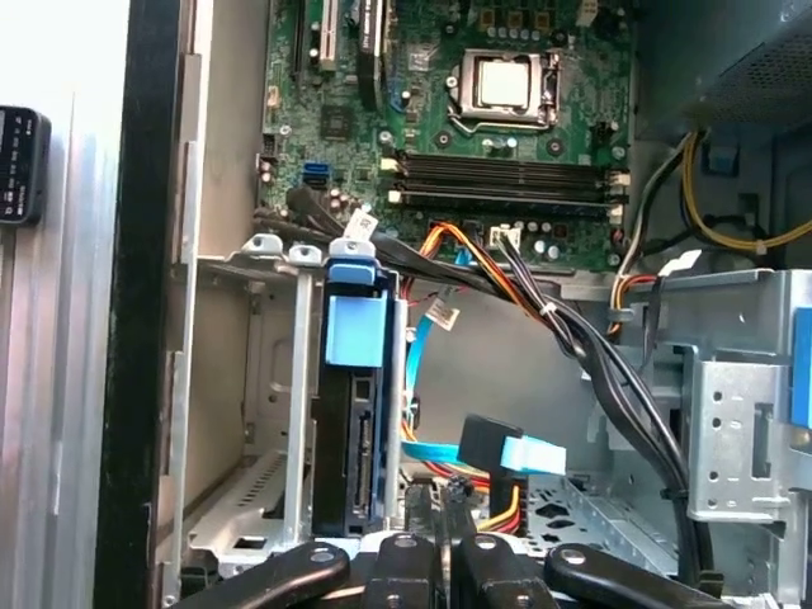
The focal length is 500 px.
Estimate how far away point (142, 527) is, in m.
0.172
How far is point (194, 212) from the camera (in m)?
0.180
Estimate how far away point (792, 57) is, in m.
0.235
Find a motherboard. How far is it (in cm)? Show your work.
Position in the image: (475, 114)
Opposite edges: (264, 129), (628, 137)
Apparent span = sqrt((628 - 264)^2 + (137 - 129)^2) = 364 px
Real span: about 24.5 cm
Depth = focal length * real span / apparent span = 500 * 24.5 / 364 = 33.7 cm
